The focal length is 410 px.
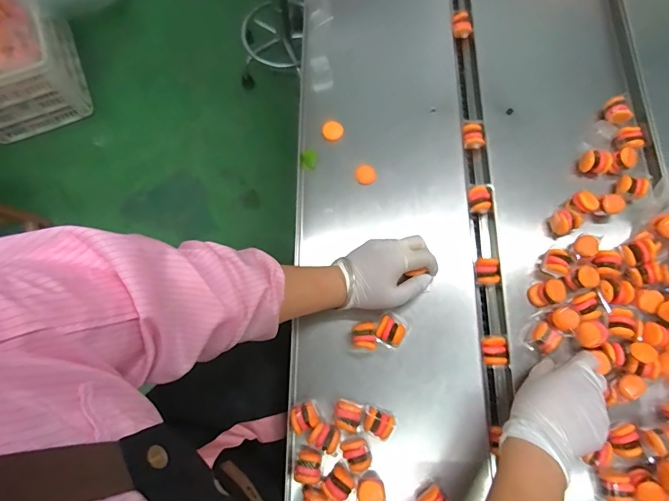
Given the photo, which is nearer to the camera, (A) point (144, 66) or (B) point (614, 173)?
(B) point (614, 173)

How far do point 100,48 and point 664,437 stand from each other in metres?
1.737

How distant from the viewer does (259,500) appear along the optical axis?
1.298 feet

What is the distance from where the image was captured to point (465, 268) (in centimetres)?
53.0

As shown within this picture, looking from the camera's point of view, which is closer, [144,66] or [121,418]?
[121,418]

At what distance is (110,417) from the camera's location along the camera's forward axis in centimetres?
26.2

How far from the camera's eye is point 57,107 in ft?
4.551

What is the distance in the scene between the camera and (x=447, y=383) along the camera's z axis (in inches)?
19.53

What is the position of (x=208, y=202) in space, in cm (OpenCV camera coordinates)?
(-42.8, -16.3, 139.5)

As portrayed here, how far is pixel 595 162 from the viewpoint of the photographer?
0.556m

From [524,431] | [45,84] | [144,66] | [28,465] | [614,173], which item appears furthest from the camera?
[144,66]

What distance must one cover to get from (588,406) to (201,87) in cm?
148.3

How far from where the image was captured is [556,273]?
52.8 cm

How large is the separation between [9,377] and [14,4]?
1.521 metres

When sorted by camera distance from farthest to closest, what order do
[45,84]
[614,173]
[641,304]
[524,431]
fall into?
[45,84] > [614,173] > [641,304] > [524,431]

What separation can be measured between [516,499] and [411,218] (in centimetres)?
32.8

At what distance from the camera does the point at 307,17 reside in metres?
0.644

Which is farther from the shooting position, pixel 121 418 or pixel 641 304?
pixel 641 304

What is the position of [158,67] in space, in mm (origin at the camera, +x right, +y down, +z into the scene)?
(-619, -645, 1448)

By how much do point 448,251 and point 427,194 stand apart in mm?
82

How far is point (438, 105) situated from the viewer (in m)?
0.603

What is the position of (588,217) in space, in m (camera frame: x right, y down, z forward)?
(0.351, -0.046, 0.567)

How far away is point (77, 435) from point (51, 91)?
147.3 cm
